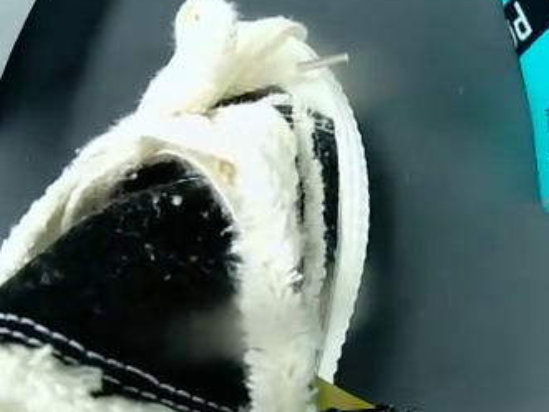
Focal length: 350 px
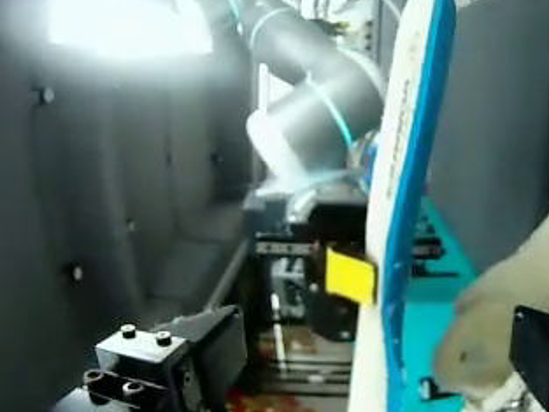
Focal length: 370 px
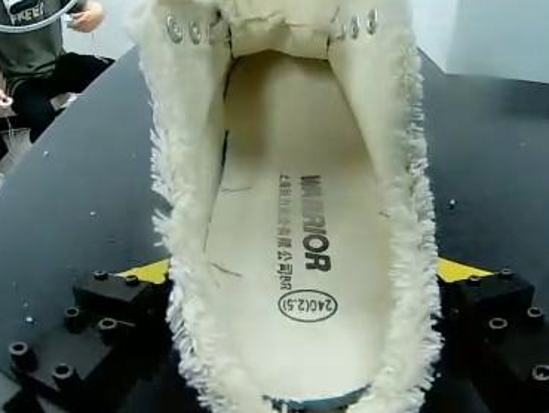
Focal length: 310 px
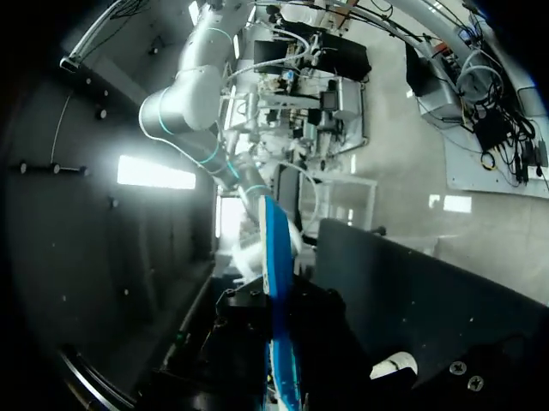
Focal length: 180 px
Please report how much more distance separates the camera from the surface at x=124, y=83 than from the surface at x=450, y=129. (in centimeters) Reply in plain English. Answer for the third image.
Estimated 8.9 cm.

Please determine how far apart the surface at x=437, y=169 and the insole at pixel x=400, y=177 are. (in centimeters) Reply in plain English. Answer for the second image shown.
Estimated: 63.5 cm.

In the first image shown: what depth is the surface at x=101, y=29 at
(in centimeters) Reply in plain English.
Its depth is about 19.7 cm.

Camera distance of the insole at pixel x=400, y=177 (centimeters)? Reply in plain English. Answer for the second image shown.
Close to 11.5 cm.

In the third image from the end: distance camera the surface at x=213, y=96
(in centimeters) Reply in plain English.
The surface at x=213, y=96 sits about 489.5 cm away.

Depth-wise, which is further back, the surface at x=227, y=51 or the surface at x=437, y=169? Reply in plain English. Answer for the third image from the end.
Farther: the surface at x=227, y=51

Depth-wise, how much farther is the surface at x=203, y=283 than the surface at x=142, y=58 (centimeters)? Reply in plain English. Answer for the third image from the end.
119.1 cm farther.

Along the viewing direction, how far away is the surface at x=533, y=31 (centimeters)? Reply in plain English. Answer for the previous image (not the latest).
19.6 cm, roughly.

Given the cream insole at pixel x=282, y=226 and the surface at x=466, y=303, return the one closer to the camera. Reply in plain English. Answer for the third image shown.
The surface at x=466, y=303 is in front.

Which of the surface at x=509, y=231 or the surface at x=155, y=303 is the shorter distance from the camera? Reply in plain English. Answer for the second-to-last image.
It's the surface at x=155, y=303.

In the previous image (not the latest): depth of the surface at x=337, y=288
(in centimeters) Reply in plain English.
Estimated at 10.1 cm.

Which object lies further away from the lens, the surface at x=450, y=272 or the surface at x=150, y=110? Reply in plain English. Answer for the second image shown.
Probably the surface at x=150, y=110.

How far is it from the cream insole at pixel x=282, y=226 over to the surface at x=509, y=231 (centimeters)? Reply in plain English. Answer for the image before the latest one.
Straight line: 11.5 cm.

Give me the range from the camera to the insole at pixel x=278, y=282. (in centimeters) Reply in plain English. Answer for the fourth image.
I'd estimate 8.9 cm.

